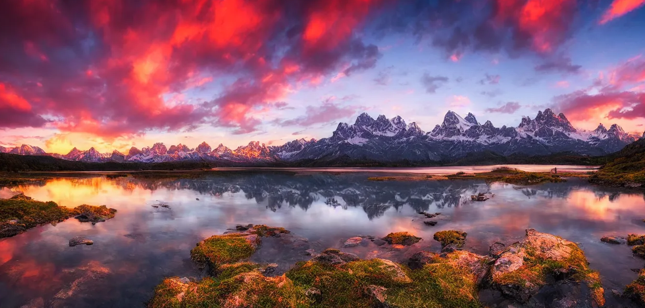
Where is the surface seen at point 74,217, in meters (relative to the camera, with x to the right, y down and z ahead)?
(-25.41, 6.55, 27.87)

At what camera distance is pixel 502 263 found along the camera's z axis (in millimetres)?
12206

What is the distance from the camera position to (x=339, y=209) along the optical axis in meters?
32.6

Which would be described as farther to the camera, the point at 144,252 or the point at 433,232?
the point at 433,232

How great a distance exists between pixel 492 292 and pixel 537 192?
4538 centimetres

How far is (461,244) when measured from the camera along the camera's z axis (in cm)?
1890

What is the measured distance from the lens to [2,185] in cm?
5967

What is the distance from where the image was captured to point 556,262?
12.8 m

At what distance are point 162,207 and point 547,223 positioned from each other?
42.0 meters

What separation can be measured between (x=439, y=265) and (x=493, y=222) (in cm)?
1678

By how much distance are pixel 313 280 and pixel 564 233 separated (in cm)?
2197

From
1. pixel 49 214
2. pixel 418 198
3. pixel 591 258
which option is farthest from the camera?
pixel 418 198

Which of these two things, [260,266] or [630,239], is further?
[630,239]

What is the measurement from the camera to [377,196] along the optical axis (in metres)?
44.2

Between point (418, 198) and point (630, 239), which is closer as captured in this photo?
point (630, 239)

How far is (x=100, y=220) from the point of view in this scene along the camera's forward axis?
2700 centimetres

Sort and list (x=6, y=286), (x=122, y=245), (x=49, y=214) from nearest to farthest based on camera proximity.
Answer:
1. (x=6, y=286)
2. (x=122, y=245)
3. (x=49, y=214)

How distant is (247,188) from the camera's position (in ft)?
200

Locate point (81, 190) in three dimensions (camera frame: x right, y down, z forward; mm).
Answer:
(-48900, 7410, 55030)

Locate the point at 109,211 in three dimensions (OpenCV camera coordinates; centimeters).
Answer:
(-2417, 650, 3085)

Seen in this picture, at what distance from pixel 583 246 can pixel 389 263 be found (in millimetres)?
15330

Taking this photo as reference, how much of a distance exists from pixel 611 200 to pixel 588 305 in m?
38.3

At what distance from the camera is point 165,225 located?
2520cm
